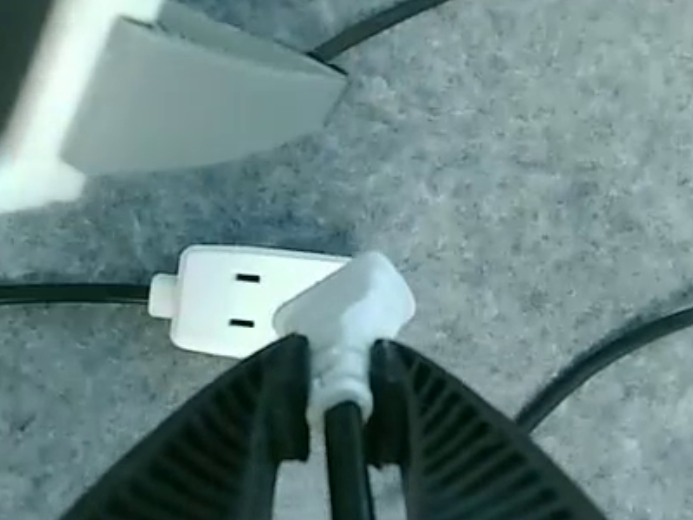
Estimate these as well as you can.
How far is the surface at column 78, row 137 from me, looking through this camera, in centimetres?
12.5 cm.

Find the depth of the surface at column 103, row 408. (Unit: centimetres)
21.9 cm.

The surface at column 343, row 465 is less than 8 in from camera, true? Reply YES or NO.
YES.

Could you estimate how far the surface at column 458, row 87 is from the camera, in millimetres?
240 mm.

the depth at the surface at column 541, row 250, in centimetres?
23.4 cm.

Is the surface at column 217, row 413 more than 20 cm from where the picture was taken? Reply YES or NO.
NO.

